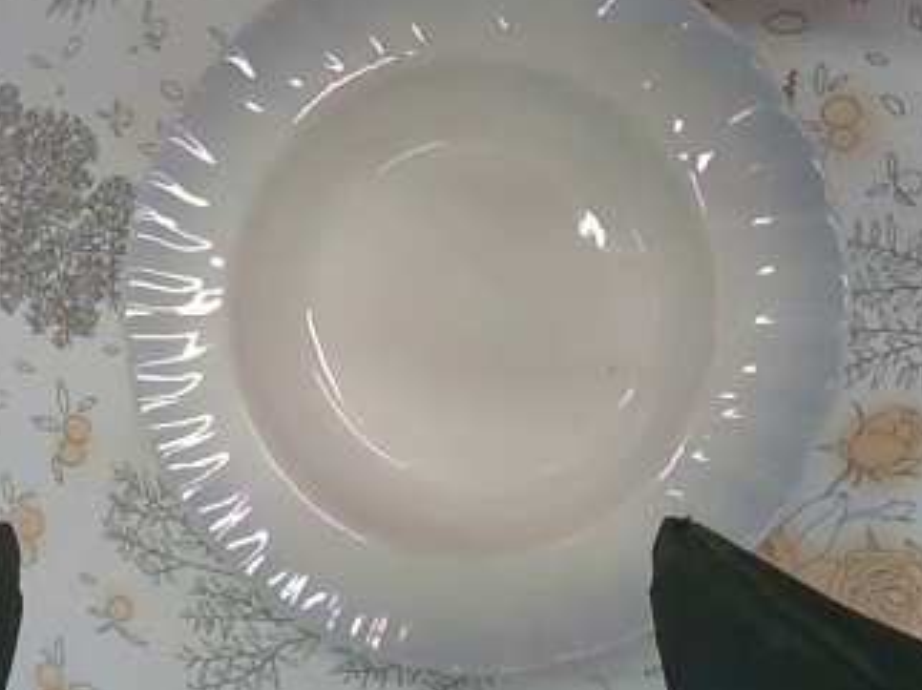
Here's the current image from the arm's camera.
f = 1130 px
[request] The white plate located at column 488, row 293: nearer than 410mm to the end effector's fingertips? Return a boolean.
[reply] True
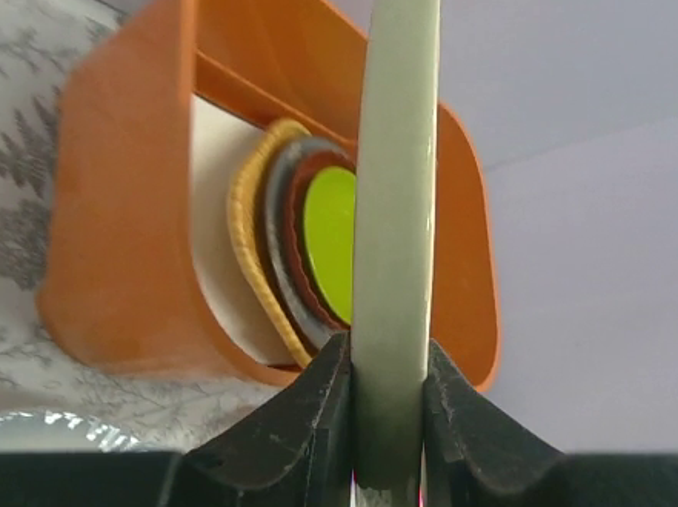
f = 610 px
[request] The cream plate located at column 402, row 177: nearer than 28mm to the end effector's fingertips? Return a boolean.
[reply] False
